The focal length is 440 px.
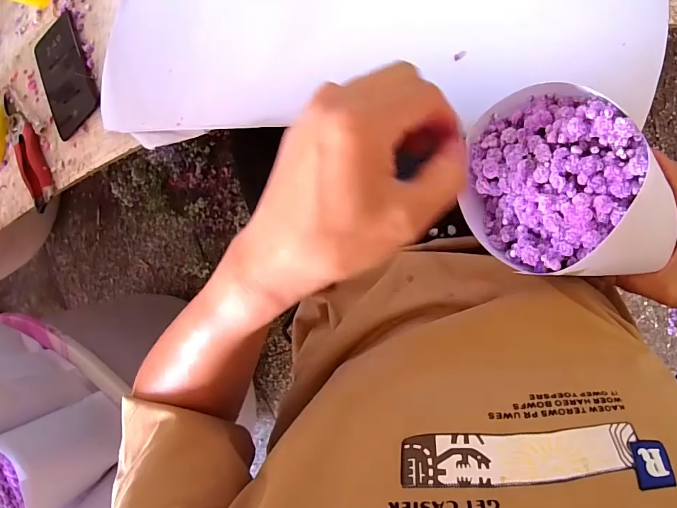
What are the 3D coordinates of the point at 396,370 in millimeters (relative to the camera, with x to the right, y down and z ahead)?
(31, 64, 235)

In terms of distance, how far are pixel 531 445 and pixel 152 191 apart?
1.088m

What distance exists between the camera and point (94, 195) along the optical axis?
1203 millimetres

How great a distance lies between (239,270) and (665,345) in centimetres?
126.1

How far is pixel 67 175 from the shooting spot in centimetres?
47.3

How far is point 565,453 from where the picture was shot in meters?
0.171

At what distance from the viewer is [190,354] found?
25.1 cm

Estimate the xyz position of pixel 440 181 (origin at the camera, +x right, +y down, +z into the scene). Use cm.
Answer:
(4.8, -3.5, 20.4)

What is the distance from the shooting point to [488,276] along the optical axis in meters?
0.297

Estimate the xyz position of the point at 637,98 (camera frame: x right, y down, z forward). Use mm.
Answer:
(298, -172, 354)

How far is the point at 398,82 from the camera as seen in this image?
20.4 cm

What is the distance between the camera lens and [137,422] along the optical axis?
0.273m

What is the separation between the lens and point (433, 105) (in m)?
0.204

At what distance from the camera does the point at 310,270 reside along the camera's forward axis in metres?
0.207
